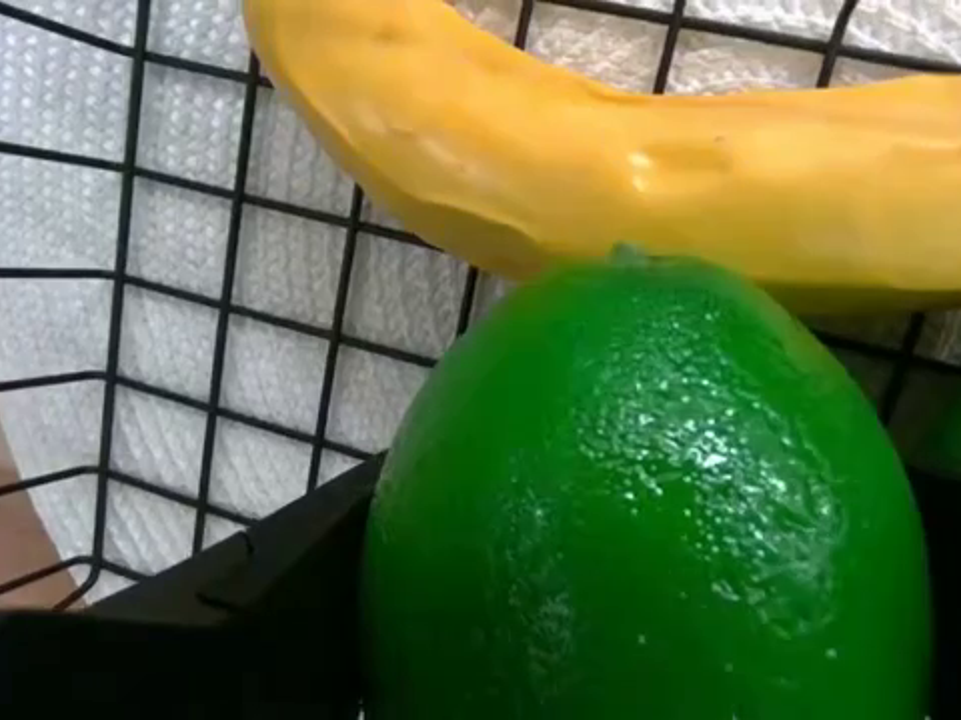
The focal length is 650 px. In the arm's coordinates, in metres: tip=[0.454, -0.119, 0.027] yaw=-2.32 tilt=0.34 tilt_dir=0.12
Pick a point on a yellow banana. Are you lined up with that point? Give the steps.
Yellow banana: pixel (925, 191)
Spot straight below the gripper: (614, 470)
Gap right in the picture ~ 0.041 m
Gap up in the picture ~ 0.044 m
Picture right, in the arm's axes = (cos(yaw), sin(yaw)) = (cos(-2.32), sin(-2.32)) = (-0.681, -0.732)
Picture up, in the arm's axes = (-sin(yaw), cos(yaw)) = (0.732, -0.681)
Move = gap right * picture right + gap up * picture up = 0.041 * (-0.681, -0.732) + 0.044 * (0.732, -0.681) = (0.004, -0.060) m
Goal = tip + move = (0.454, -0.119) + (0.004, -0.060) = (0.458, -0.179) m
Distance to move = sqrt(0.004**2 + (-0.060)**2) = 0.060 m
Lined up (within 0.02 m)? 0.060 >= 0.02, so no
